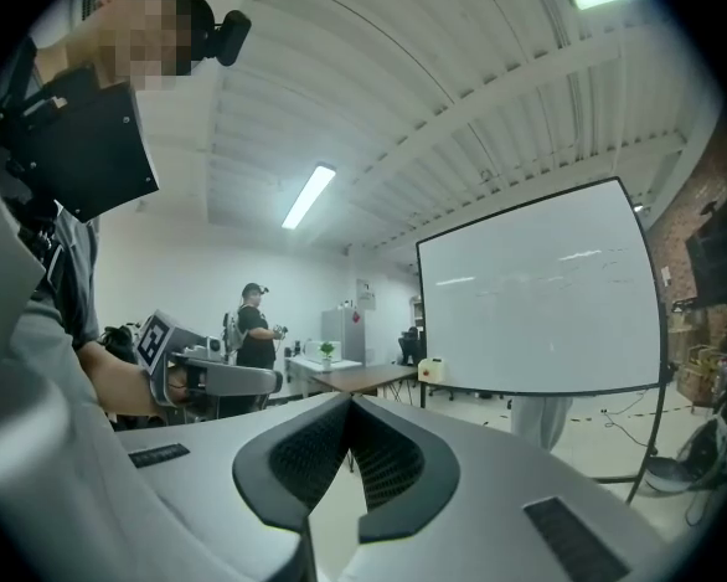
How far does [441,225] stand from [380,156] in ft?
7.276

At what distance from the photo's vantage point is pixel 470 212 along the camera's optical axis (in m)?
3.433

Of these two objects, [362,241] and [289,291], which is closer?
[289,291]

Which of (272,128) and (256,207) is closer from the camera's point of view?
(272,128)

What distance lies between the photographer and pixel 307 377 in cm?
350.3

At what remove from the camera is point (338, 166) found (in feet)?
8.281

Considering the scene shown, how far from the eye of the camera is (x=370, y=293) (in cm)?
521.7

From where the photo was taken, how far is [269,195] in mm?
2945

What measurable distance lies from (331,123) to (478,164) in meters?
2.218

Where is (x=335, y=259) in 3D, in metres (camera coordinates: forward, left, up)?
(4.845, 0.726, 0.815)

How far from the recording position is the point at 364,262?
17.407ft

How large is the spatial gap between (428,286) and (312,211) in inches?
120.50

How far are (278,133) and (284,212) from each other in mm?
1814

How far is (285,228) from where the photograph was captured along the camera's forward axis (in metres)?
4.115

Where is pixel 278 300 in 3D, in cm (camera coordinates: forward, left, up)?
(369.0, 176.6, -20.5)

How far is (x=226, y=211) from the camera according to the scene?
10.304 feet

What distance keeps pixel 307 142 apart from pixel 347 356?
366.1 centimetres

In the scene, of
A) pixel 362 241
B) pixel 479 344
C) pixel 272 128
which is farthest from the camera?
pixel 362 241

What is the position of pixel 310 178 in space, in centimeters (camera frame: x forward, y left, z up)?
(203.7, 62.3, 137.5)

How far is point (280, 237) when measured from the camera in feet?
13.094

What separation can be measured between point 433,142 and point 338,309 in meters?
3.243

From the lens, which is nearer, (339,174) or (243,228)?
(339,174)

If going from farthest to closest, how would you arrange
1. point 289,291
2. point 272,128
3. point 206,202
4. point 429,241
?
point 289,291 → point 206,202 → point 272,128 → point 429,241
